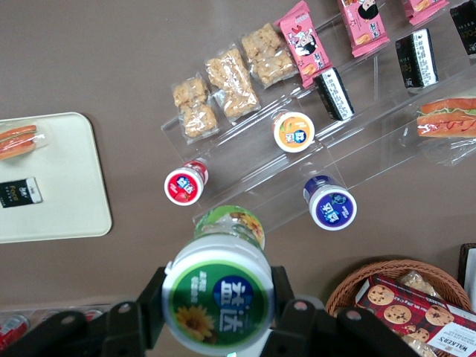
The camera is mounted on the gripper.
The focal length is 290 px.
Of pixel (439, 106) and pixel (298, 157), pixel (298, 157) is lower.
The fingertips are 431 mm off the table.
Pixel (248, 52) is 33 mm above the table.
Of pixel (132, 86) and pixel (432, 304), pixel (132, 86) is lower.
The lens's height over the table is 569 mm.
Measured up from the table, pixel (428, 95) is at 145 mm.
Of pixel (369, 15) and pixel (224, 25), pixel (224, 25) is lower.
